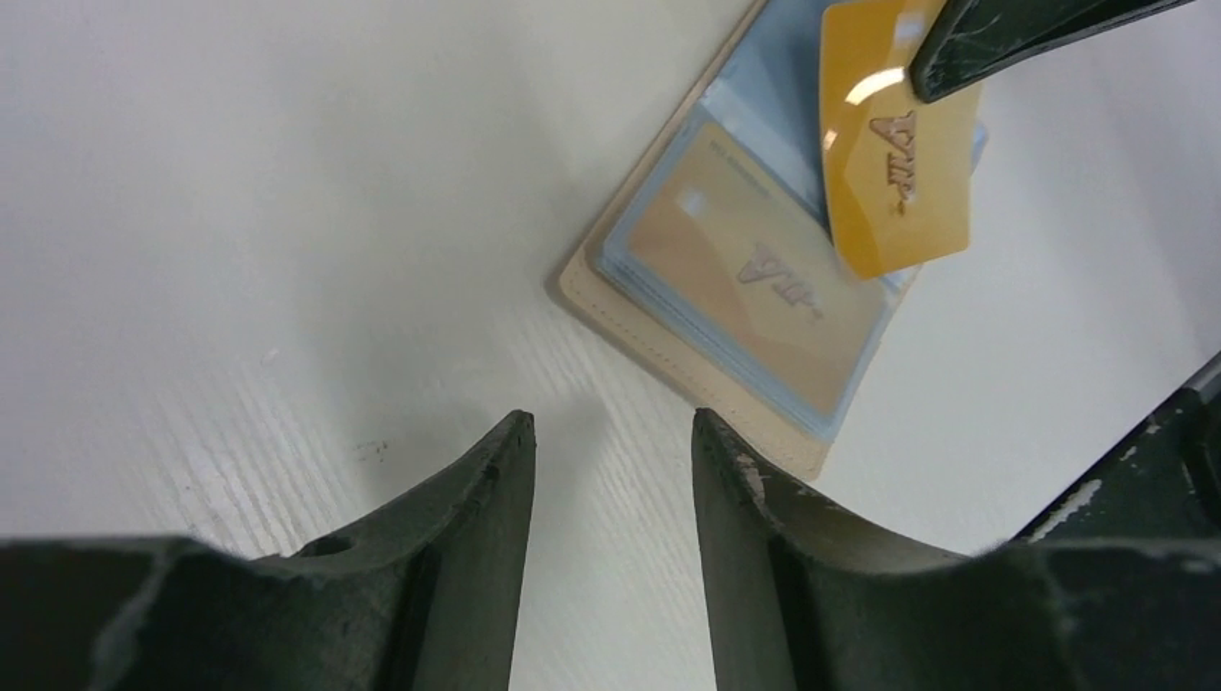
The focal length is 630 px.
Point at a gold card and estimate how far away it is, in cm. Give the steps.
Pixel: (726, 238)
Edge pixels: (665, 181), (862, 356)
Span in the image = √((862 - 665)² + (356 - 181)²) = 264 px
Real span ≈ 8.6 cm
Distance = focal length · real span / span in the image = 630 · 8.6 / 264 = 20.5 cm
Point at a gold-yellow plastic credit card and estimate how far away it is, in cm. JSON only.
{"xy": [896, 140], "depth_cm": 19.4}
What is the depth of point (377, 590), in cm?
5.0
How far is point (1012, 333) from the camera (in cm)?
24.1
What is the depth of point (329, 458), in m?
0.155
